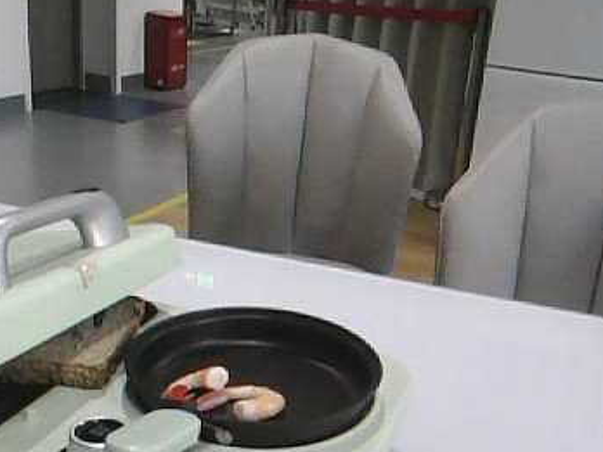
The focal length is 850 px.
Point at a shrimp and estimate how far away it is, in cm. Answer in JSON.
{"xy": [257, 404], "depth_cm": 51.8}
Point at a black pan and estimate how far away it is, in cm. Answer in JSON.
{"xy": [298, 355], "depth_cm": 60.9}
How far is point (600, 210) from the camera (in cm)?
131.1
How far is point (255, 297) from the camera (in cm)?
85.6
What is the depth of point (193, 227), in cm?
180.8
